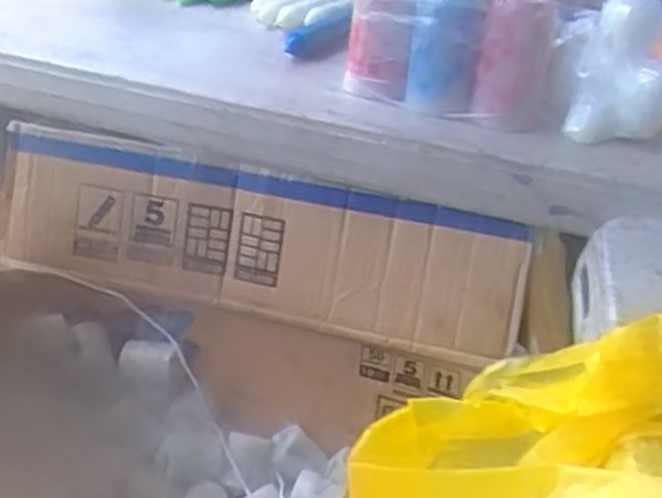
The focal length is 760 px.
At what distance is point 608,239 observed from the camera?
0.44m

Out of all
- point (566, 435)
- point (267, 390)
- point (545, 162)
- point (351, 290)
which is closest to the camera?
point (566, 435)

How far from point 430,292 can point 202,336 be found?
202 millimetres

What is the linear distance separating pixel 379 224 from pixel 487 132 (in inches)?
4.15

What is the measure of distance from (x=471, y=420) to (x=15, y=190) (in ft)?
1.52

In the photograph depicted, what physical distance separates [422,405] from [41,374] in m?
0.40

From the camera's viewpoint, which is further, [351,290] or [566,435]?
[351,290]

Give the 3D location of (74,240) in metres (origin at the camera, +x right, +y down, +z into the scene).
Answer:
(-0.214, -0.007, 0.637)

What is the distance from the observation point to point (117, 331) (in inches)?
25.14

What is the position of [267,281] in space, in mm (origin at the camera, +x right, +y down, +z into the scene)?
(-51, 26, 611)

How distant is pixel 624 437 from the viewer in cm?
29.3

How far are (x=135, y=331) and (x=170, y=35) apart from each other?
27.9 centimetres

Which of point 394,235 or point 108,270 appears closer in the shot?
point 394,235

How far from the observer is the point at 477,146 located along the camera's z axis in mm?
543

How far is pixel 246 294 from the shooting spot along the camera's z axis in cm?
61.8

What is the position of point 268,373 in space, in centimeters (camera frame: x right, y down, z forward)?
(-5.2, 10.4, 64.3)

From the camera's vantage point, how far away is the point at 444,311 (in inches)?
22.53

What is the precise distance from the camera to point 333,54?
0.69 metres

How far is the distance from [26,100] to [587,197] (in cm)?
46.1

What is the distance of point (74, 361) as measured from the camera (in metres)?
0.63

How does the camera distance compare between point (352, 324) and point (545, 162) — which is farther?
point (352, 324)

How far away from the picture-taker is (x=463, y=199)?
1.813 ft

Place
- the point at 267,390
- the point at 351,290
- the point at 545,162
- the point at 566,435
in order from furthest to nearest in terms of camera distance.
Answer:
the point at 267,390, the point at 351,290, the point at 545,162, the point at 566,435
